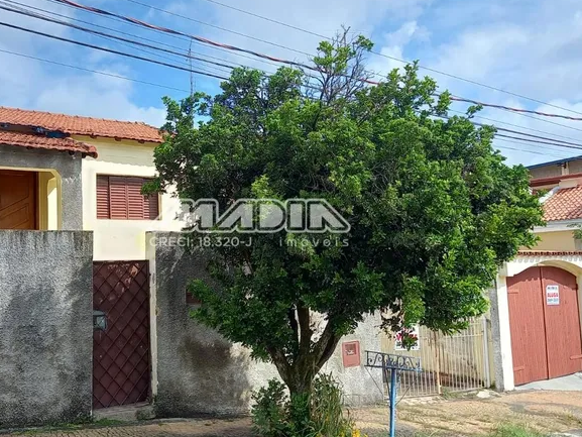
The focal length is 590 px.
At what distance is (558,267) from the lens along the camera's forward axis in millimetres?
12465

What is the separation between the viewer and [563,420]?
29.7 ft

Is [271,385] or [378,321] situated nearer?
[271,385]

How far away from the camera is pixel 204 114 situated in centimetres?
645

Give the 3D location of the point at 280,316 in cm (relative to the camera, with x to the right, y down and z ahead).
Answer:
(-10, 94, 569)

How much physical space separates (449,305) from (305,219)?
1527mm

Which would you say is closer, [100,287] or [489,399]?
[100,287]

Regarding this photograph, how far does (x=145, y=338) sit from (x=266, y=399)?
2.20 metres

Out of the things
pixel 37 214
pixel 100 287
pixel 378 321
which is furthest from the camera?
pixel 37 214

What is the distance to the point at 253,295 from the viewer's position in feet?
19.1

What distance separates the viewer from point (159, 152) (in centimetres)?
631

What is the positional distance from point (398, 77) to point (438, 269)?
211 centimetres

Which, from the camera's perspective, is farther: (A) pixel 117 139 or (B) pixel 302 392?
(A) pixel 117 139

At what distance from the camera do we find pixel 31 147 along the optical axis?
10161mm

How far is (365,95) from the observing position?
6.18m

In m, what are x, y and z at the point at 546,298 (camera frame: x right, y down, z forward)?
(5.04, 1.58, 12.05)

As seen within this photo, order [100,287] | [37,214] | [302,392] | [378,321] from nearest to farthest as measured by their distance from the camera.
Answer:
1. [302,392]
2. [100,287]
3. [378,321]
4. [37,214]

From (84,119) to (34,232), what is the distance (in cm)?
854

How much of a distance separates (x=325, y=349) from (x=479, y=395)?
16.9ft

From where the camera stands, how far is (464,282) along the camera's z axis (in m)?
5.26

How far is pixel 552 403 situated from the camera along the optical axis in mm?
10122

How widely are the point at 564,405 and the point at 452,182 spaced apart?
6.51 metres

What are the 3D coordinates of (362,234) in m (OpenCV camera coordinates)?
(0.66, 0.15, 5.51)
